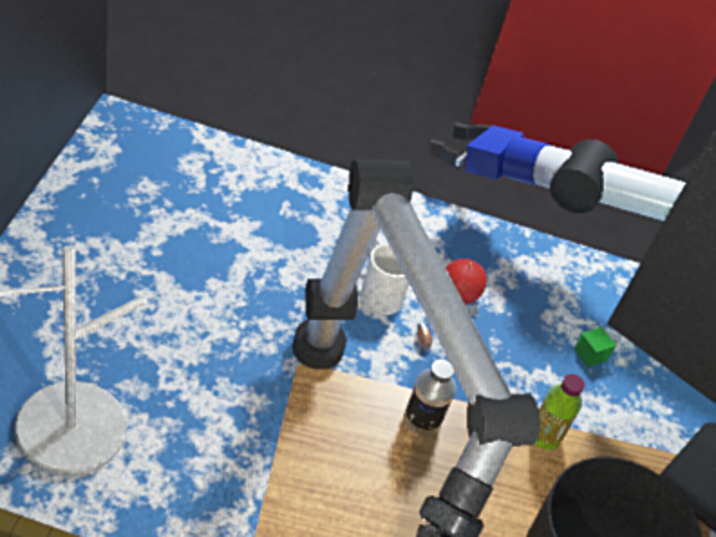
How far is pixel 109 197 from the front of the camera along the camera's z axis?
69.31 inches

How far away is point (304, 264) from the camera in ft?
5.711

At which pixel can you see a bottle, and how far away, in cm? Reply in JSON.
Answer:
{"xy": [431, 398], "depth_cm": 149.7}

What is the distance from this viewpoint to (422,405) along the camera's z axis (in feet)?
4.966

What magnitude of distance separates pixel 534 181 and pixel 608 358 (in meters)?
0.299

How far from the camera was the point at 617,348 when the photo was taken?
1745 millimetres

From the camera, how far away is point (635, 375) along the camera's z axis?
1.713 m

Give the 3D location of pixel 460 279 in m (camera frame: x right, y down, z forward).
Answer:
(0.158, 0.017, 1.700)

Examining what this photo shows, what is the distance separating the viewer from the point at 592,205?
66.04 inches

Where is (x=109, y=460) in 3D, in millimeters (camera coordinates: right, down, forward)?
(-329, 253, 1426)

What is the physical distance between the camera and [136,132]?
187.8 cm

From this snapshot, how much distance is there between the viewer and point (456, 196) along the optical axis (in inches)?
116.41

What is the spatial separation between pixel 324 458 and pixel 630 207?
23.71 inches

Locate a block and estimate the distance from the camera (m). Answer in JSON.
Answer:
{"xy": [595, 348], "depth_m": 1.683}
